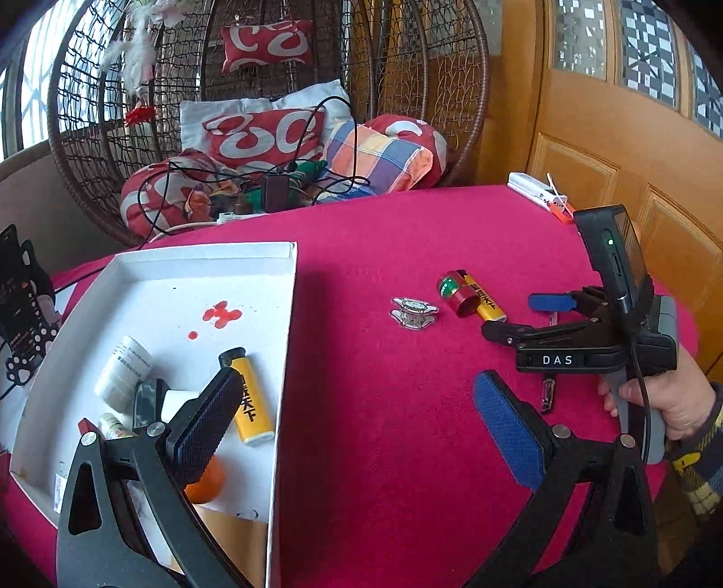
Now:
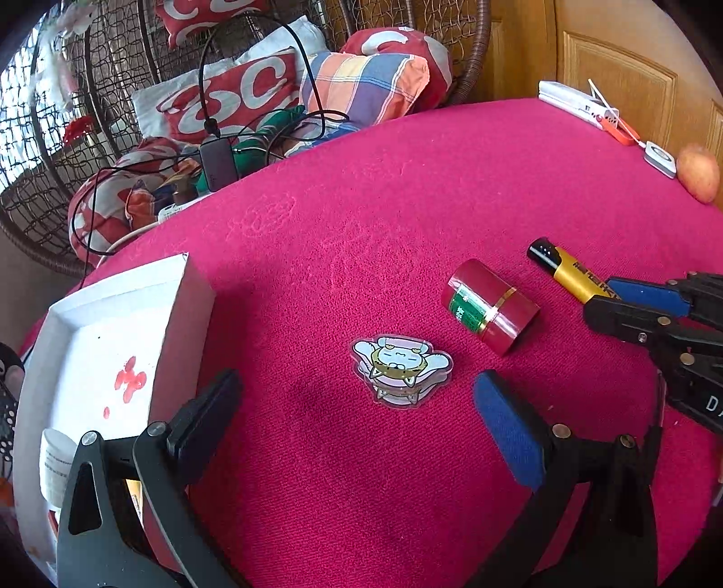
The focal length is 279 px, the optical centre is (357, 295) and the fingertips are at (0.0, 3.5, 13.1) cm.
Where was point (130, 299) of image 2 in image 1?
[223, 263]
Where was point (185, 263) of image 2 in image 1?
[297, 248]
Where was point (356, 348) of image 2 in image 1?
[394, 299]
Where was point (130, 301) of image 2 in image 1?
[222, 265]
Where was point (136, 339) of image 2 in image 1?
[227, 290]
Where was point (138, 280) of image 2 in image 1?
[236, 252]
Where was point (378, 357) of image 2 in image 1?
[405, 304]
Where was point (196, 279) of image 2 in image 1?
[297, 260]
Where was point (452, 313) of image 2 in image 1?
[438, 291]
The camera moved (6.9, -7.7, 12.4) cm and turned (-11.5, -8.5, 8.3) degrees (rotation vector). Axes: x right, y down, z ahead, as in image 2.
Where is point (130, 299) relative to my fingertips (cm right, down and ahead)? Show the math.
Match in image 1: (223, 263)
Lens distortion: too large to triangulate
Depth ≈ 16.8 cm
Right of the camera ≈ -18.2 cm
Down from the camera ≈ 0.3 cm
Offset = (right, down, depth) − fingertips = (-18.2, 0.3, 16.8) − (0.0, 3.5, 13.1) = (-18.2, -3.2, 3.7) cm
Between the fingers? no
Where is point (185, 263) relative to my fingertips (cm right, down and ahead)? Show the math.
Match in image 1: (297, 248)
Lens distortion: too large to triangulate
Depth ≈ 13.8 cm
Right of the camera ≈ -10.0 cm
Down from the camera ≈ -1.8 cm
Offset = (right, down, depth) − fingertips = (-10.0, -1.8, 13.8) − (0.0, 3.5, 13.1) = (-10.0, -5.3, 0.7) cm
Between the fingers? no
